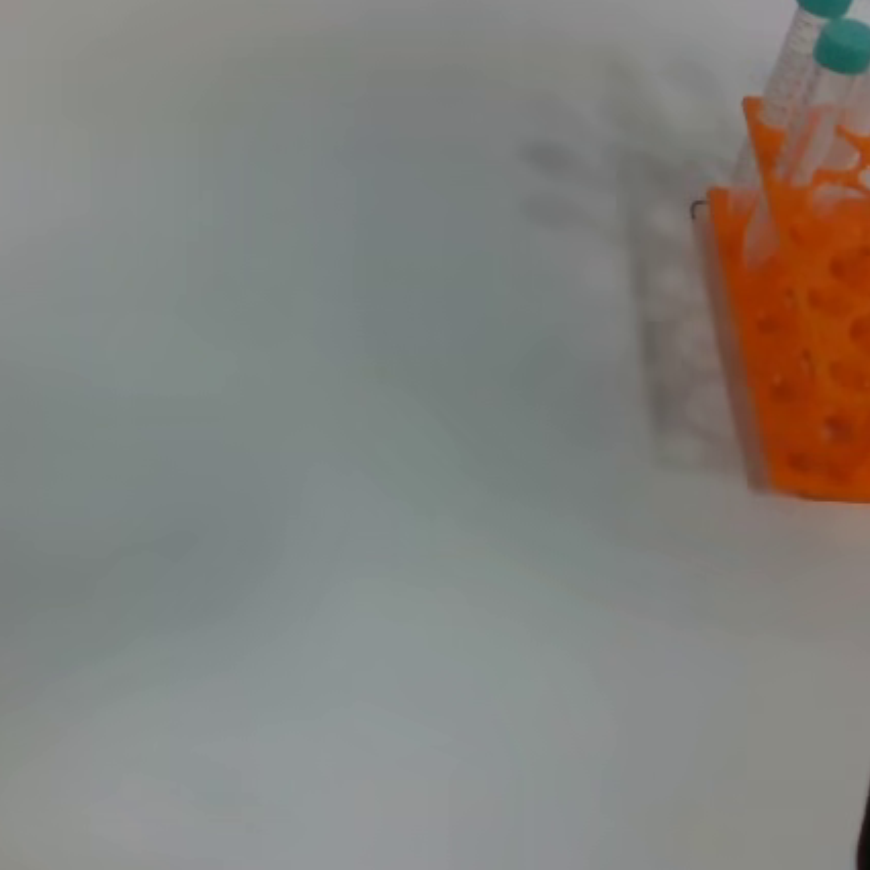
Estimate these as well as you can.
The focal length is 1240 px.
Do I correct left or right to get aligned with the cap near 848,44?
Looks like right.
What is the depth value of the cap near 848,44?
I'd estimate 0.461 metres.
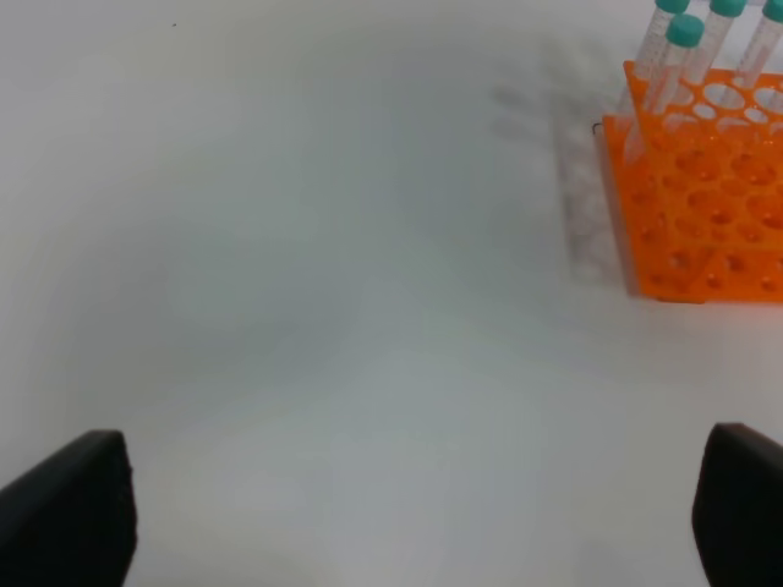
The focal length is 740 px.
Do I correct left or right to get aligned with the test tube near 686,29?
Looks like right.
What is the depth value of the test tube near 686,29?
I'd estimate 0.462 metres.
